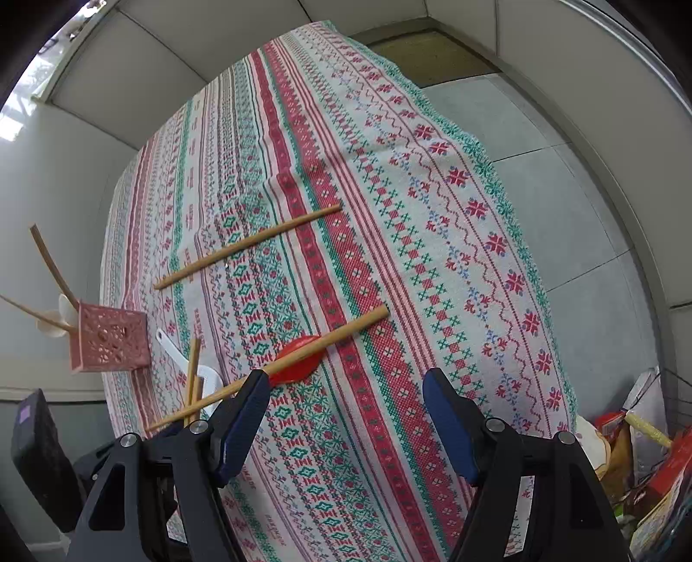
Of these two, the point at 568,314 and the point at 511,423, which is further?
the point at 568,314

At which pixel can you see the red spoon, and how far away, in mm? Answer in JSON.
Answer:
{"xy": [301, 366], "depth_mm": 190}

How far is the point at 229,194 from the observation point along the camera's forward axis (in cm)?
25.0

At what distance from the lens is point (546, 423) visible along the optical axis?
0.13m

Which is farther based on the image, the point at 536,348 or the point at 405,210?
the point at 405,210

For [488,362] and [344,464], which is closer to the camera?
[488,362]

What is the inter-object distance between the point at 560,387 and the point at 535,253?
0.39 m

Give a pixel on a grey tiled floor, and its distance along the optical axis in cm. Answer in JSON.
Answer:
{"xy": [562, 195], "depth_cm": 40.4}

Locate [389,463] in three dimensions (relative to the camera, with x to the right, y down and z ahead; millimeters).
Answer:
(30, 114, 165)

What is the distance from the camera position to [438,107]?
0.52m

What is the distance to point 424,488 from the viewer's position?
15.3 centimetres

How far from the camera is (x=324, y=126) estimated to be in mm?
221

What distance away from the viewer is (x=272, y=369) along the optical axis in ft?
0.62

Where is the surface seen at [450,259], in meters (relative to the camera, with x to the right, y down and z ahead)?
(0.068, -0.030, 0.167)

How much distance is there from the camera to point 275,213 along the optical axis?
21.8 cm

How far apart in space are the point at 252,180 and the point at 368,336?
195mm

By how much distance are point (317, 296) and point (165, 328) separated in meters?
0.20

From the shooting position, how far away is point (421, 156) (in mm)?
174

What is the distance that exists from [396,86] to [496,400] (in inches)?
11.62
